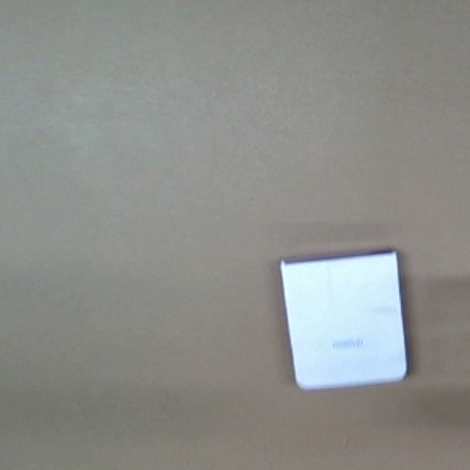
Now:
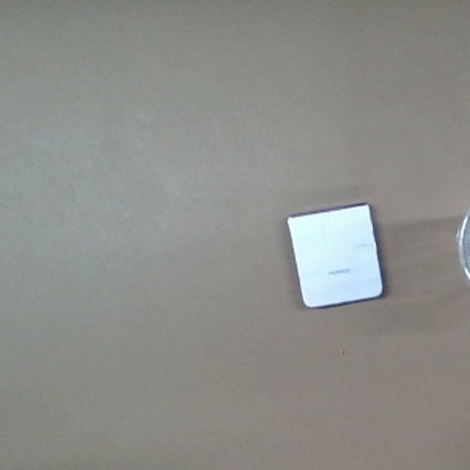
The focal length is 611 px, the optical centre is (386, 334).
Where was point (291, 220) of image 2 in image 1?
[286, 267]
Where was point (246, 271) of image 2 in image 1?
[220, 327]
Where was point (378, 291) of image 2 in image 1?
[399, 373]
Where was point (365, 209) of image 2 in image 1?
[390, 260]
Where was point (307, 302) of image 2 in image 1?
[301, 380]
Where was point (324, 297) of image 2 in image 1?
[325, 376]
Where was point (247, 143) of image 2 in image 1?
[229, 151]
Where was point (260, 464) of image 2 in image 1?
out of view
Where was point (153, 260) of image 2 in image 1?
[94, 303]
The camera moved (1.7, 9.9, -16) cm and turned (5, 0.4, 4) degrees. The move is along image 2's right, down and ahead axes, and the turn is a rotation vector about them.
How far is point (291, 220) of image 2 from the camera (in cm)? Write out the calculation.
In image 1: (286, 267)
Lens distortion: small
Corrected for the turn = (286, 267) rotated by (-5, -0.4, -4) degrees = (280, 328)
Disparity in y = 328 - 220 = 108 px
Pixels from centre = 328 - 334 = -6 px
Depth = (focal length * move down - pixels from centre * move ahead) / disparity = (611 * 9.9 - (-6) * (-16)) / 108 = (6048.9 - 96) / 108 = 5952.9 / 108 = 55.1 cm
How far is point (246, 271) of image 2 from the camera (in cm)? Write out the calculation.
In image 1: (220, 327)
Lens distortion: small
Corrected for the turn = (220, 327) rotated by (-5, -0.4, -4) degrees = (217, 392)
Disparity in y = 392 - 271 = 121 px
Pixels from centre = 392 - 334 = 58 px
Depth = (focal length * move down - pixels from centre * move ahead) / disparity = (611 * 9.9 - 58 * (-16)) / 121 = (6048.9 - (-928)) / 121 = 6976.9 / 121 = 57.7 cm
